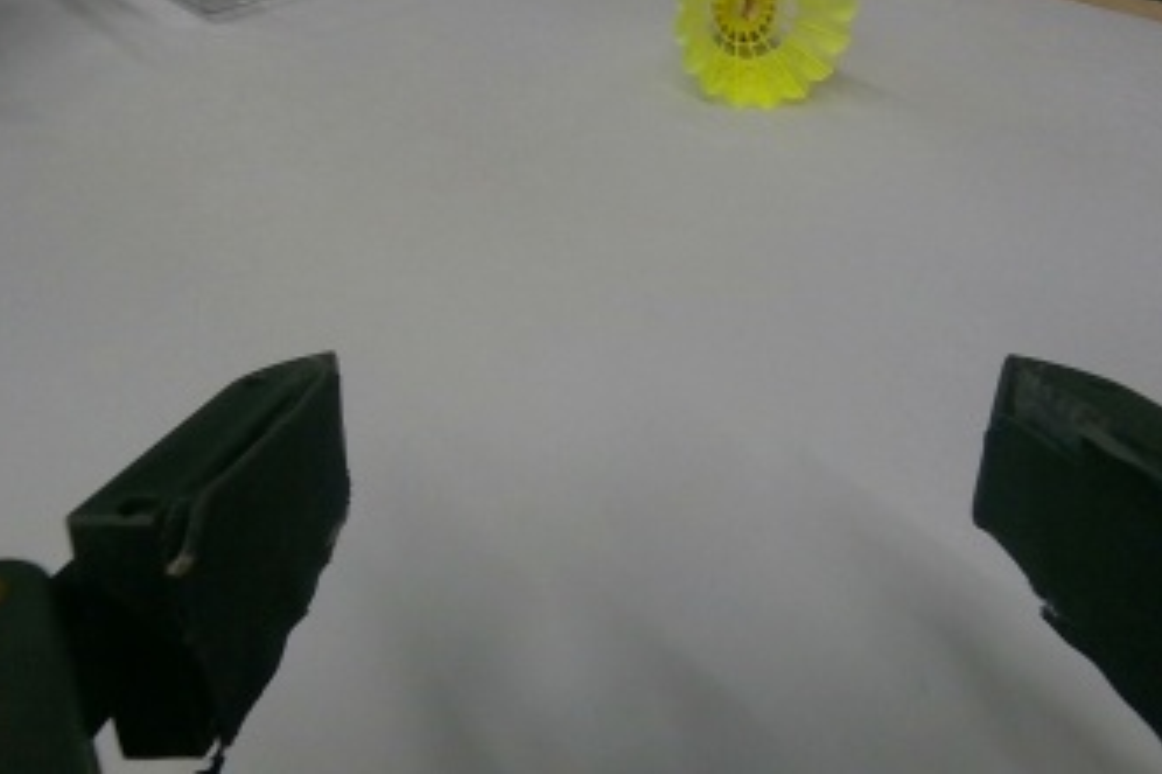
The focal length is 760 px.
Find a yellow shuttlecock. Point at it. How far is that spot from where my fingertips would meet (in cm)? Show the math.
Where the fingertips would meet: pixel (643, 397), depth ≈ 11.2 cm
Yellow shuttlecock: pixel (768, 1), depth ≈ 28.1 cm
Ahead = object depth - fingertip depth = 28.1 - 11.2 = 16.9 cm
Right of the fingertips ≈ 6.0 cm
Down from the fingertips ≈ -13.7 cm
Total distance = sqrt(ahead^2 + right^2 + down^2) = sqrt(16.9^2 + 6.0^2 + (-13.7)^2) = 22.6 cm
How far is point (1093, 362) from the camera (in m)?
0.188
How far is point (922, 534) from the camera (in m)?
0.153
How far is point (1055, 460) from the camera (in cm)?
7.9
